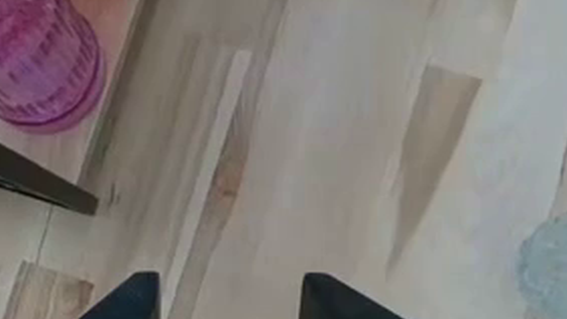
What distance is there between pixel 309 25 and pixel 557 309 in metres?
0.195

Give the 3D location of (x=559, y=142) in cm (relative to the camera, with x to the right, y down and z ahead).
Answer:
(14.6, -0.9, 37.9)

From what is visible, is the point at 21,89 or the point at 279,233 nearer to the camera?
the point at 21,89

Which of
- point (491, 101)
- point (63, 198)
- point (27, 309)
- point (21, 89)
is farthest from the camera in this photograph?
point (491, 101)

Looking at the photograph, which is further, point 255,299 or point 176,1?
point 176,1

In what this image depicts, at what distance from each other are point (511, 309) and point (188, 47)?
226mm

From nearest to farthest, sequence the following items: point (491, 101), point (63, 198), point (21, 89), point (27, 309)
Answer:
point (21, 89), point (63, 198), point (27, 309), point (491, 101)

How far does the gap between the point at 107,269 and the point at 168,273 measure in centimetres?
3.4

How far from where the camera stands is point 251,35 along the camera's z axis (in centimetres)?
38.2

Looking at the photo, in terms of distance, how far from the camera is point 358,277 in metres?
0.358

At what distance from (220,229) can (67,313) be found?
9.7cm

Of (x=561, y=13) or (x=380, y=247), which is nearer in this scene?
(x=380, y=247)

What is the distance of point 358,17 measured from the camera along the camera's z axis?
38.8 centimetres

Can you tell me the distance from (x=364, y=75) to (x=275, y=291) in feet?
0.428

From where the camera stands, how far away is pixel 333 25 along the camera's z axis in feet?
1.268

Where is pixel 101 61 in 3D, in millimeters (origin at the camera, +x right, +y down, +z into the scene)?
(-90, -49, 317)

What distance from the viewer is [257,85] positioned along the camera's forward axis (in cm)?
37.7

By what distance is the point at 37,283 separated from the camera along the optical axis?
34.6 centimetres

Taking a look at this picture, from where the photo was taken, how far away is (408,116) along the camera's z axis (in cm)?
37.8

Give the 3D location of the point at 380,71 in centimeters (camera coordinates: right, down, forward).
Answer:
(5.2, -4.9, 38.2)

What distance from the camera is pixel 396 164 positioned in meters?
0.372

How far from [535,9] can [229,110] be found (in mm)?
180

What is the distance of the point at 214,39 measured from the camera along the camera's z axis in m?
0.381
